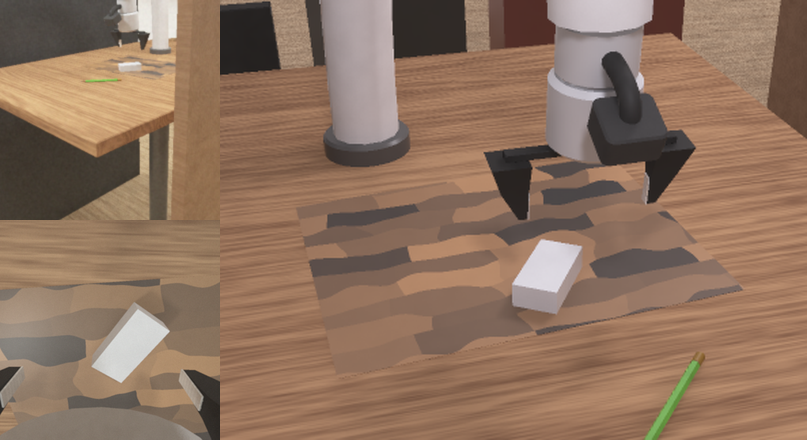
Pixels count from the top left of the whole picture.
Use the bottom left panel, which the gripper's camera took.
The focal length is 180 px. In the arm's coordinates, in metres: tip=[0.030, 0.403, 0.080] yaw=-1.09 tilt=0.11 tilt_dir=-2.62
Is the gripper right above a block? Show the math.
Block: pixel (128, 343)
Spot straight below the gripper: (102, 321)
Gap right in the picture ≈ 0.023 m
Gap up in the picture ≈ -0.012 m
Picture right, in the arm's axes = (cos(yaw), sin(yaw)) = (cos(-1.09), sin(-1.09)) = (0.462, -0.887)
Picture up, in the arm's axes = (-sin(yaw), cos(yaw)) = (0.887, 0.462)
Move = gap right * picture right + gap up * picture up = 0.023 * (0.462, -0.887) + (-0.012) * (0.887, 0.462) = (0.000, -0.026) m
Target = tip + move = (0.030, 0.403) + (0.000, -0.026) = (0.030, 0.377) m
Length of the move = sqrt(0.000^2 + (-0.026)^2) = 0.026 m
Lined up (within 0.02 m)? 0.026 >= 0.02, so no
